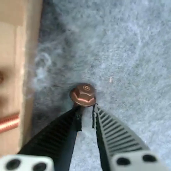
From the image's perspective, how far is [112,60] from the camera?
4.32 inches

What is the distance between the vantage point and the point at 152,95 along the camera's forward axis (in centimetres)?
13.8

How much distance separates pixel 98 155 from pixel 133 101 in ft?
0.235

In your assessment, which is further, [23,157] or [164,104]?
[164,104]

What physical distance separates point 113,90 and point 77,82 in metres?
0.030

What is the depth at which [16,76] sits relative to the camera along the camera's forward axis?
0.336ft

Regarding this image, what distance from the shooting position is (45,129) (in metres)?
0.100

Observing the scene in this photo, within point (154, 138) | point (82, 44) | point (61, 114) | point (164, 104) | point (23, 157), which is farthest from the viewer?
point (154, 138)

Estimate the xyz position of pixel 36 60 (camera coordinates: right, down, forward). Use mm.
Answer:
(-30, -15, 98)

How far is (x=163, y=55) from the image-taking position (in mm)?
118

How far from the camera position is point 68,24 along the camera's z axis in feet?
0.298

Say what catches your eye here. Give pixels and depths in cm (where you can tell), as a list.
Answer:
- cardboard box (29, 43)
- bolt (82, 95): 11.1 cm

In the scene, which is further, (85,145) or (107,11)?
(85,145)

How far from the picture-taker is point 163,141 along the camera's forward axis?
18.2cm

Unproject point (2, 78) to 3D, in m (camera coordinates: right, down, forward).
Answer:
(-0.050, -0.004, 0.099)

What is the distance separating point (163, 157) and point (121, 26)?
18.1 centimetres

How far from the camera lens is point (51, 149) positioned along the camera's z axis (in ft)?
0.282
